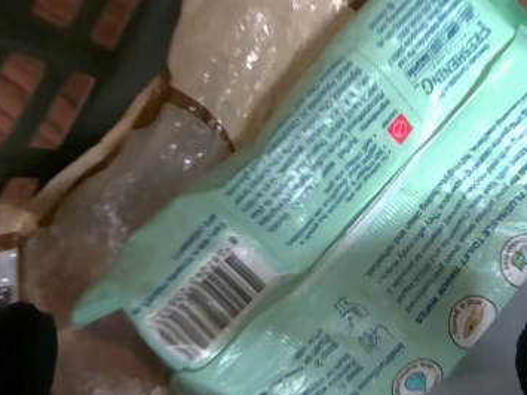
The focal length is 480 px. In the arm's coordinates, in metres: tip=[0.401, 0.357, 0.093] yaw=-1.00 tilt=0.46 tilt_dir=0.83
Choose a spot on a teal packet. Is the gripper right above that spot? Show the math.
Teal packet: at (312, 285)
Going straight down, the gripper lands at: (281, 315)
Error right in the picture ≈ 0.007 m
Error up in the picture ≈ 0.006 m
Picture right, in the arm's axes = (cos(yaw), sin(yaw)) = (cos(-1.00), sin(-1.00)) = (0.540, -0.841)
Picture up, in the arm's axes = (-sin(yaw), cos(yaw)) = (0.841, 0.540)
Move = error right · picture right + error up · picture up = 0.007 · (0.540, -0.841) + 0.006 · (0.841, 0.540) = (0.009, -0.003) m
Goal = tip + move = (0.401, 0.357) + (0.009, -0.003) = (0.410, 0.354) m
Distance to move = √(0.009² + (-0.003)²) = 0.009 m
Lined up (within 0.02 m)? 0.009 < 0.02, so yes
